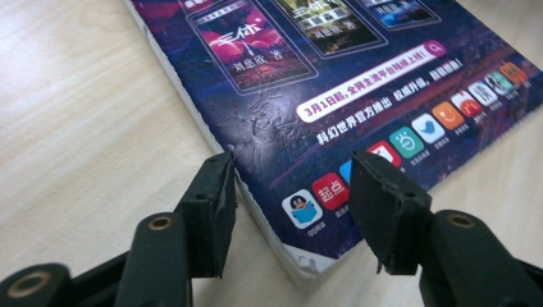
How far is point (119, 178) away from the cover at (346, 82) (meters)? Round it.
0.11 meters
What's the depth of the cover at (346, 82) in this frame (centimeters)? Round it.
13 centimeters
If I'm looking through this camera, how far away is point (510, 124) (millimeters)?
139 millimeters
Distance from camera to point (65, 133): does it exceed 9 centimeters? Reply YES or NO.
YES
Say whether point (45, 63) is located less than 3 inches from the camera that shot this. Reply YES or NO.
NO
